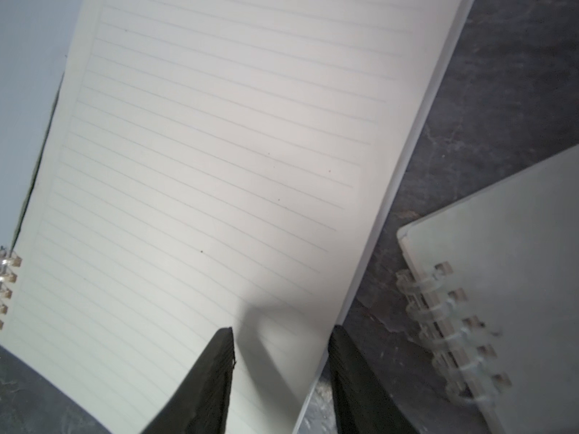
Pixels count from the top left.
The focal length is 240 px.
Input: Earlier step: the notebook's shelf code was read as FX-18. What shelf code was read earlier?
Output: FX-18
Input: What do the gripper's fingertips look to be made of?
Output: They look like they're made of black plastic or rubber.
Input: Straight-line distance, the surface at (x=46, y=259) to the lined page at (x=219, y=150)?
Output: 12.7 cm
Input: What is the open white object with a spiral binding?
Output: A notebook
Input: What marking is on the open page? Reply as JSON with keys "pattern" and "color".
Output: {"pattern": "parallel ruled lines", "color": "grey"}
